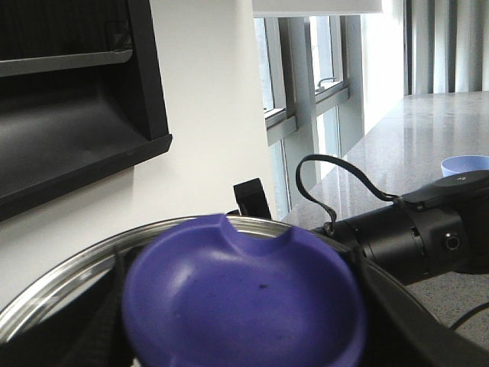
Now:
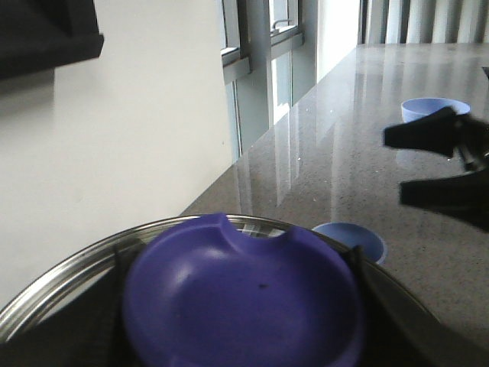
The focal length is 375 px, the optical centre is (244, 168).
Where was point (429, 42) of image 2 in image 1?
[480, 90]
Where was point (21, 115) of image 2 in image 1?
[109, 198]
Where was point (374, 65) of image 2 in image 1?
[423, 117]
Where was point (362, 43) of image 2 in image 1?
[409, 94]
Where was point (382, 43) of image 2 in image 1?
[430, 93]
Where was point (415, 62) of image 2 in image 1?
[465, 112]
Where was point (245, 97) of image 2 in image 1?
[293, 153]
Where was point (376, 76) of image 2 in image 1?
[425, 129]
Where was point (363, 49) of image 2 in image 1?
[410, 100]
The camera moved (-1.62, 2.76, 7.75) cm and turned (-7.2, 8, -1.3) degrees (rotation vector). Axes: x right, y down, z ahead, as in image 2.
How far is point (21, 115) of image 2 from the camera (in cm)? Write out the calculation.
In image 1: (109, 198)
Lens distortion: small
Without the rotation = (109, 198) rotated by (7.2, -8, 1.3) degrees = (46, 147)
Shift in y = 147 - 115 = 32 px
Pixels from centre = 147 - 168 = -21 px
Depth = (focal length * move down - pixels from centre * move ahead) / shift = (375 * 2.76 - (-21) * 7.75) / 32 = (1035 - (-162.75)) / 32 = 1197.75 / 32 = 37.4 cm
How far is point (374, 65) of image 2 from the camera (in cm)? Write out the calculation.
In image 1: (423, 117)
Lens distortion: small
Without the rotation = (423, 117) rotated by (7.2, -8, 1.3) degrees = (367, 75)
Shift in y = 75 - 65 = 10 px
Pixels from centre = 75 - 168 = -93 px
Depth = (focal length * move down - pixels from centre * move ahead) / shift = (375 * 2.76 - (-93) * 7.75) / 10 = (1035 - (-720.75)) / 10 = 1755.75 / 10 = 175.6 cm
